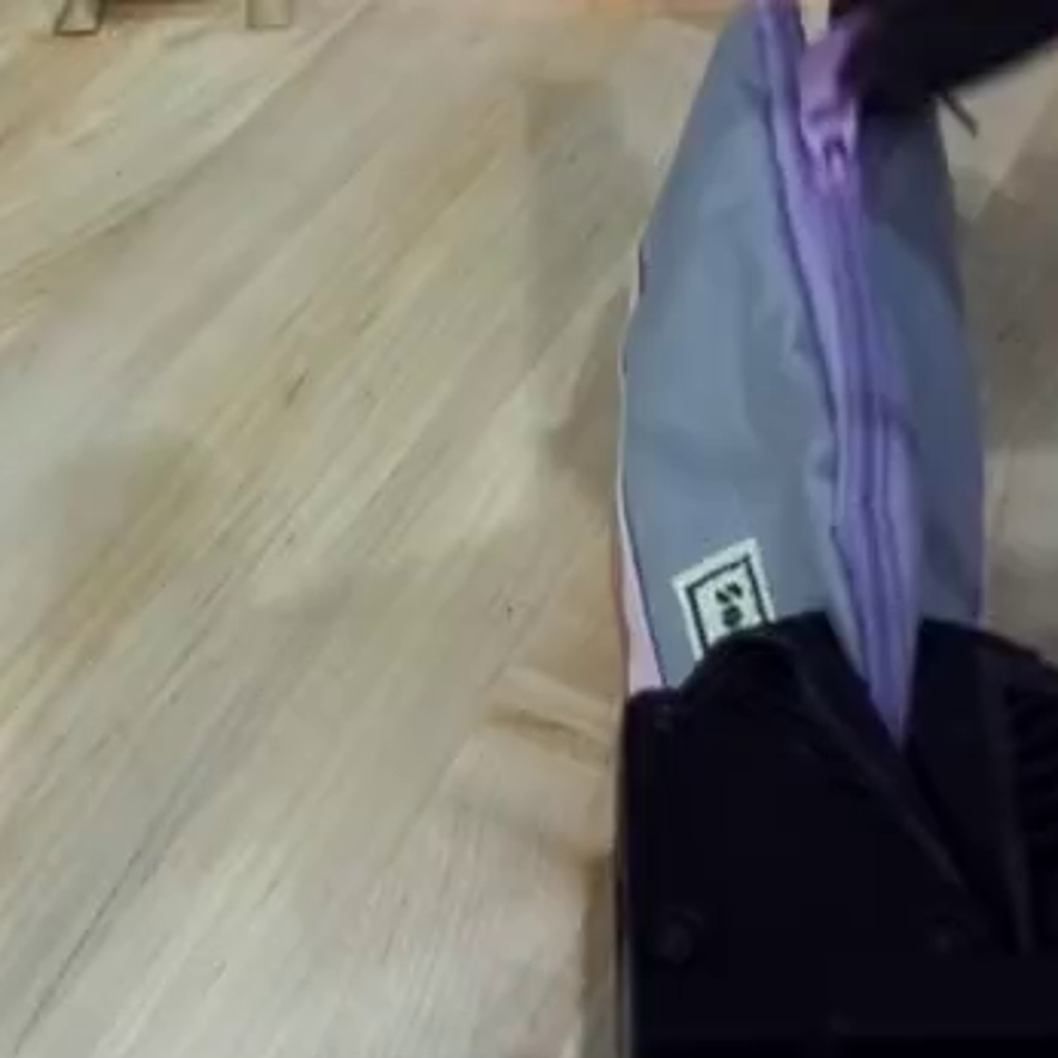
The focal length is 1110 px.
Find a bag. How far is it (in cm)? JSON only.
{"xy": [799, 432], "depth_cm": 20.1}
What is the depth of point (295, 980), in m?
0.242
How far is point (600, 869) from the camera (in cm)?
25.4
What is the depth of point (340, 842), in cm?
25.7
